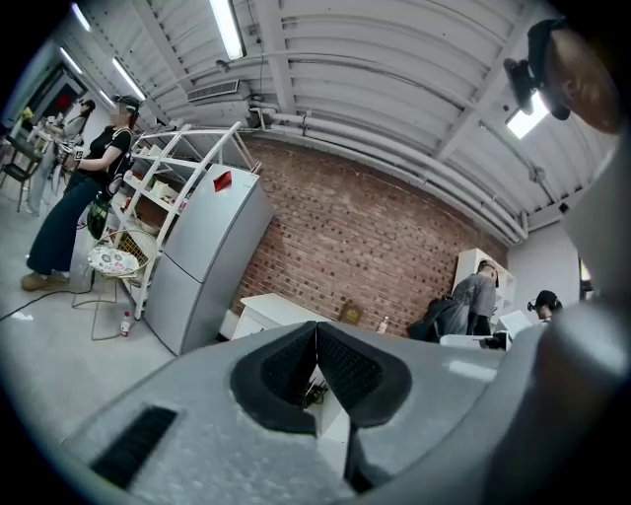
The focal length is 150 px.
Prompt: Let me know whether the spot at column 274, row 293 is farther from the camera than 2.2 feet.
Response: yep

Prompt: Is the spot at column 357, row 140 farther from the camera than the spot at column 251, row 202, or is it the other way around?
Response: the spot at column 357, row 140

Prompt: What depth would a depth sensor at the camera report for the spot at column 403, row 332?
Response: 4.2 feet

